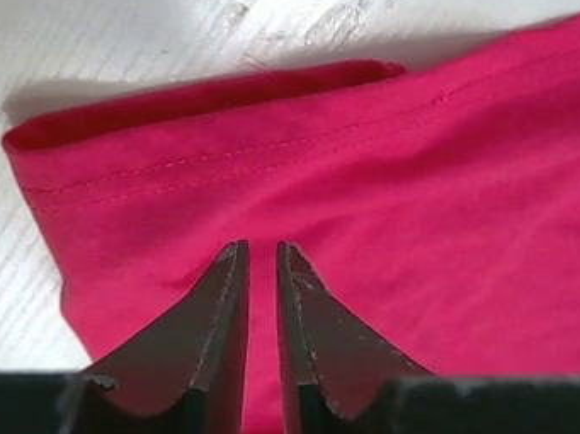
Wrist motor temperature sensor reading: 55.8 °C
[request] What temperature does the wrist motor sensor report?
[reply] The wrist motor sensor reports a temperature of 55.8 °C.
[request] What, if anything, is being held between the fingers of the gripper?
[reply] Nothing appears to be held.
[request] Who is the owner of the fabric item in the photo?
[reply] The photo cannot show that.
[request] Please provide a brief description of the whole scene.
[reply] A crimson-pink piece of fabric with a double-stitched hem, possibly a garment, is spread over a pale, whitish surface. Two dark gripper fingers extend into view from the bottom edge, with an open gap between them.
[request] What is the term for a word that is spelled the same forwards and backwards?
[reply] A palindrome.
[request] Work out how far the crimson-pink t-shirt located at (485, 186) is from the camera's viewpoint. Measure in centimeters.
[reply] 23.1 cm or so.
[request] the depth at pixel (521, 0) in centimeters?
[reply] It's 19.6 cm away.
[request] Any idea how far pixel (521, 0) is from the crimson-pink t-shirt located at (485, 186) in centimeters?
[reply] It's about 6.4 cm.
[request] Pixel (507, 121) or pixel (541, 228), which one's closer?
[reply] Going with pixel (507, 121).
